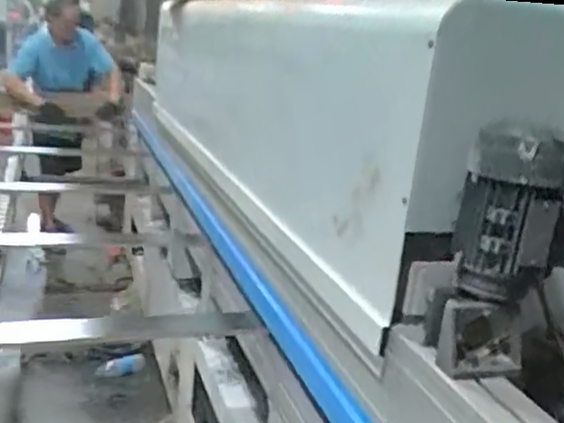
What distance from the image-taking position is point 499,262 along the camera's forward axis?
2.543ft

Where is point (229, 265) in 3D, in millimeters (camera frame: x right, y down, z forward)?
(-160, 164, 2039)

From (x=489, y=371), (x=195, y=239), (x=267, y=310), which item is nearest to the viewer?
(x=489, y=371)

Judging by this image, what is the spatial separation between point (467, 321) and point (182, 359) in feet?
5.99

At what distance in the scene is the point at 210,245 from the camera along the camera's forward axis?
79.80 inches

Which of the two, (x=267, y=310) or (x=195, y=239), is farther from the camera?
(x=195, y=239)

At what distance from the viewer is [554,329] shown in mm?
902

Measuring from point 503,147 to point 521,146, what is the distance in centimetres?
2.0

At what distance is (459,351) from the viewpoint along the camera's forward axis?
2.559 feet

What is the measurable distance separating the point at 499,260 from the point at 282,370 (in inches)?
27.45

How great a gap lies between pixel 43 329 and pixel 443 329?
2.691 feet

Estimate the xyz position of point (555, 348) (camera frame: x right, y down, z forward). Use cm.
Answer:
(37.0, 18.5, 91.4)

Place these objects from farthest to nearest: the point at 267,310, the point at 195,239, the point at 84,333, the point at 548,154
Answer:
1. the point at 195,239
2. the point at 267,310
3. the point at 84,333
4. the point at 548,154

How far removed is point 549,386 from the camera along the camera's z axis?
934mm

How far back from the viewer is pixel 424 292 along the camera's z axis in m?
0.89

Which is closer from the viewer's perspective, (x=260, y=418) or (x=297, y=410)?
(x=297, y=410)

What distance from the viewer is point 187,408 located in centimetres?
221.3

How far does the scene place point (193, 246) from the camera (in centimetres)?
215.1

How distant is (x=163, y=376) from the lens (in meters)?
2.70

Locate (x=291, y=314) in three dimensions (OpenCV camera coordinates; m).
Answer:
(0.020, 0.226, 1.472)

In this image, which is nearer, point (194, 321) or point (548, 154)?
point (548, 154)

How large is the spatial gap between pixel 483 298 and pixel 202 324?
774mm

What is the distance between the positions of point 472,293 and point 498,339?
0.07 meters
